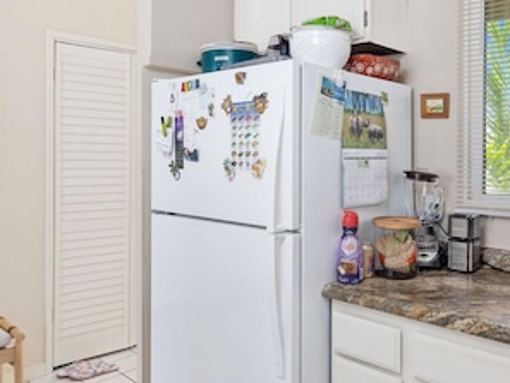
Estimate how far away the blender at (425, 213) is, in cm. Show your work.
Edges: (422, 171), (436, 268)
Actual size ≈ 39.2 cm
Size in the image = √((436 − 422)² + (268 − 171)²) = 98 px
Focal length ≈ 490 px
Depth = focal length × actual size / size in the image = 490 × 39.2 / 98 = 196.0 cm
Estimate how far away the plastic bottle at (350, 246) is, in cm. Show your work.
Edges: (349, 209), (349, 284)
Actual size ≈ 25.4 cm
Size in the image = 284 − 209 = 75 px
Depth = focal length × actual size / size in the image = 490 × 25.4 / 75 = 165.9 cm
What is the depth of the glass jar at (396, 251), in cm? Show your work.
Edges: (396, 215), (396, 278)
Actual size ≈ 22.1 cm
Size in the image = 278 − 215 = 63 px
Depth = focal length × actual size / size in the image = 490 × 22.1 / 63 = 171.9 cm
